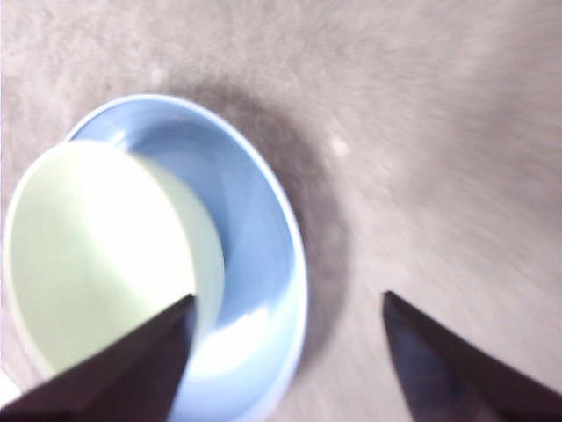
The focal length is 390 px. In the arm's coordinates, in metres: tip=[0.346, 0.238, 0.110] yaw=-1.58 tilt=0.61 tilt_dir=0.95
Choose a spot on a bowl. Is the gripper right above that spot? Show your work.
Bowl: at (111, 239)
Spot straight below the gripper: (368, 268)
Gap right in the picture: about -0.151 m
Gap up in the picture: about 0.007 m
Picture right, in the arm's axes = (cos(yaw), sin(yaw)) = (cos(-1.58), sin(-1.58)) = (-0.009, -1.000)
Picture up, in the arm's axes = (-sin(yaw), cos(yaw)) = (1.000, -0.009)
Move = gap right * picture right + gap up * picture up = -0.151 * (-0.009, -1.000) + 0.007 * (1.000, -0.009) = (0.008, 0.151) m
Target = tip + move = (0.346, 0.238) + (0.008, 0.151) = (0.354, 0.389) m
Distance to move = sqrt(0.008^2 + 0.151^2) = 0.151 m
Lined up (within 0.02 m)? 0.151 >= 0.02, so no
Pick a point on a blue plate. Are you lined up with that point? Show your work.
Blue plate: at (239, 374)
Spot straight below the gripper: (368, 268)
Gap right in the picture: about -0.069 m
Gap up in the picture: about -0.065 m
Picture right, in the arm's axes = (cos(yaw), sin(yaw)) = (cos(-1.58), sin(-1.58)) = (-0.009, -1.000)
Picture up, in the arm's axes = (-sin(yaw), cos(yaw)) = (1.000, -0.009)
Move = gap right * picture right + gap up * picture up = -0.069 * (-0.009, -1.000) + (-0.065) * (1.000, -0.009) = (-0.064, 0.070) m
Target = tip + move = (0.346, 0.238) + (-0.064, 0.070) = (0.282, 0.308) m
Distance to move = sqrt((-0.064)^2 + 0.070^2) = 0.095 m
Lined up (within 0.02 m)? 0.095 >= 0.02, so no
